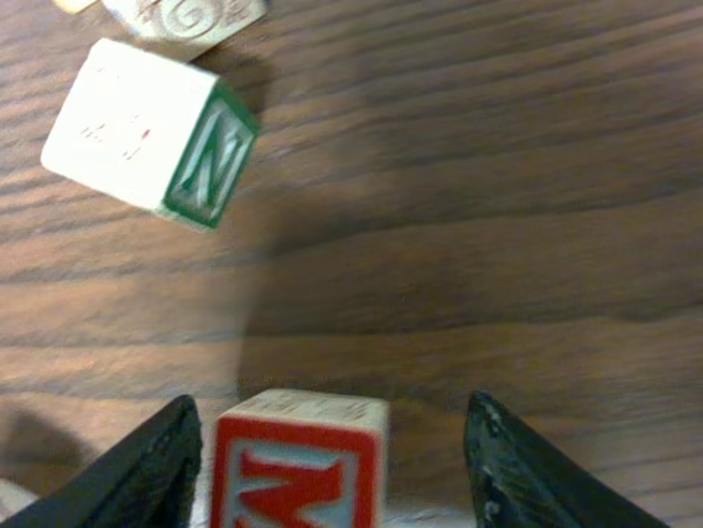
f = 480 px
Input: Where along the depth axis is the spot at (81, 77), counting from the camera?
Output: 9.7 cm
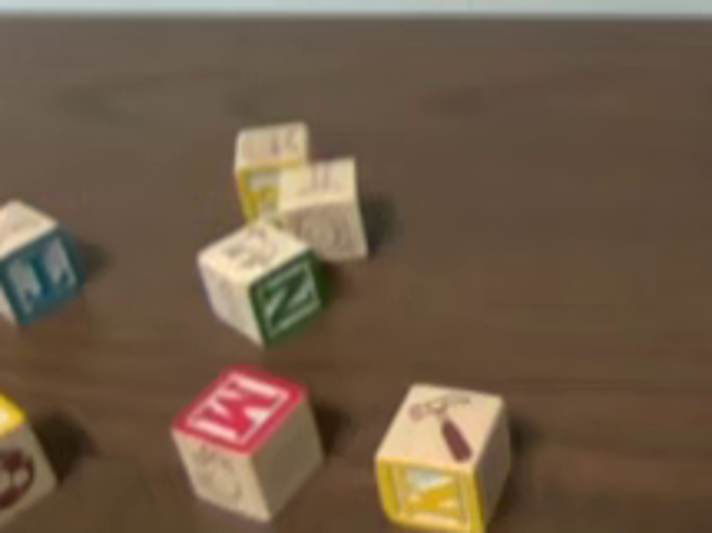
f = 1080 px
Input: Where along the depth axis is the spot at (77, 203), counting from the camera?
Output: 50.6 cm
